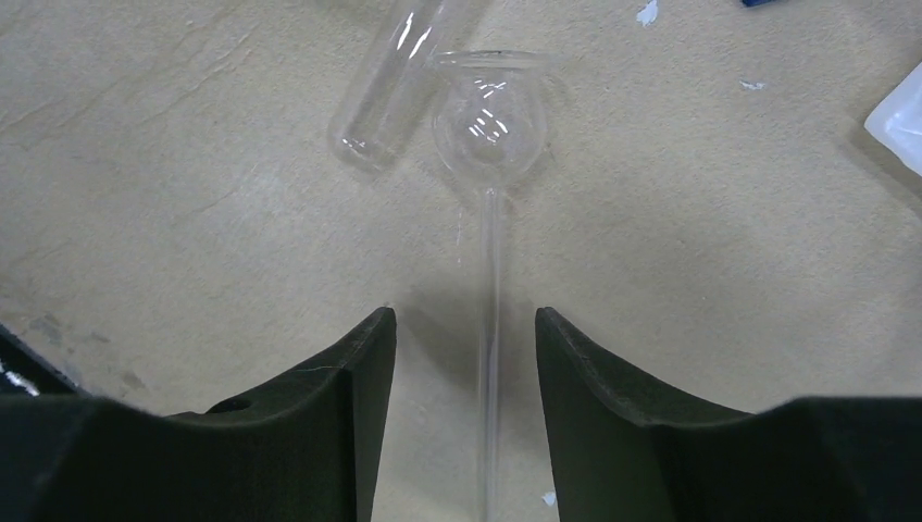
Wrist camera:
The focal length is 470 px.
How far would the fingers have to move in a straight line to touch the small white packet? Round it.
=> 13 cm.
